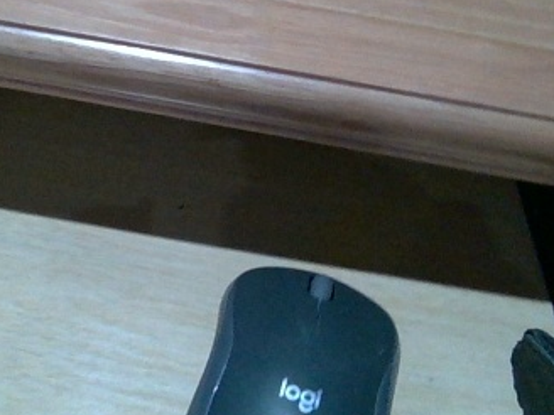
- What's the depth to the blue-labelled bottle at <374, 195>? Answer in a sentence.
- I don't see a blue-labelled bottle.
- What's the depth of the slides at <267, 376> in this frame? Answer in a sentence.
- This photo doesn't show any slides.
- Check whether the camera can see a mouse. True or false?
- True
